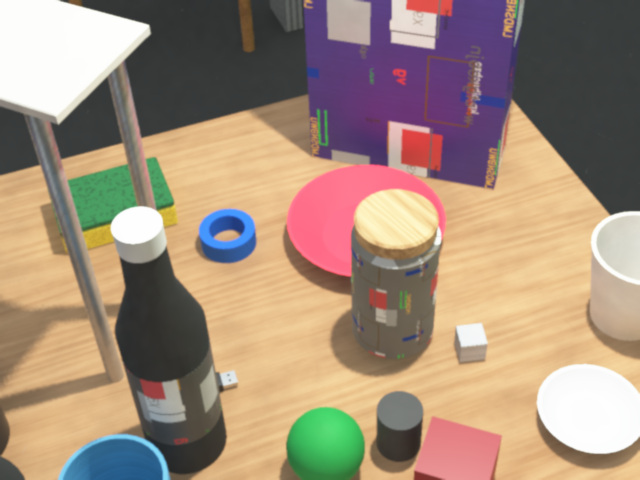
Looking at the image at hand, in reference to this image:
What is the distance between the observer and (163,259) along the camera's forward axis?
23.62 inches

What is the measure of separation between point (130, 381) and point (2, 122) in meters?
1.73

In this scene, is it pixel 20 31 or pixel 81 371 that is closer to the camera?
pixel 20 31

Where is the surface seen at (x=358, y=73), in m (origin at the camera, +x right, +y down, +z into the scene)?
(0.034, -0.148, 0.883)

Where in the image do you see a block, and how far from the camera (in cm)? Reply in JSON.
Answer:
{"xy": [470, 342], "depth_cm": 78.3}

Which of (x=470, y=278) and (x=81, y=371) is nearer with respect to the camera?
(x=81, y=371)

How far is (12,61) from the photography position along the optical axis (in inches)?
24.29

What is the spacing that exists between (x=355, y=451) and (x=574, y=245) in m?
0.31

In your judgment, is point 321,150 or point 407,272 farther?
point 321,150

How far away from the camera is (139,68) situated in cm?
238.2

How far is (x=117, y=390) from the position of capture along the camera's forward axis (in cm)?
78.8

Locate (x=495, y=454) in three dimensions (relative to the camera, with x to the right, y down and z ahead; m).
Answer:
(0.120, 0.146, 0.679)

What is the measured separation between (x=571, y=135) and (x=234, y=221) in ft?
4.67

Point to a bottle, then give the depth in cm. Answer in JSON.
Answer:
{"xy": [166, 349], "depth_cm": 63.2}

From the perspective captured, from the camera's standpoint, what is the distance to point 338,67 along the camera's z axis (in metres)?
0.89

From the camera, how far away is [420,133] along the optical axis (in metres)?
0.91

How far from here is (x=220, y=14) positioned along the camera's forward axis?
2.53 metres

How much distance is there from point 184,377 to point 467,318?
0.899ft

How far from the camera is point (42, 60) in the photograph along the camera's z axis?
24.28 inches
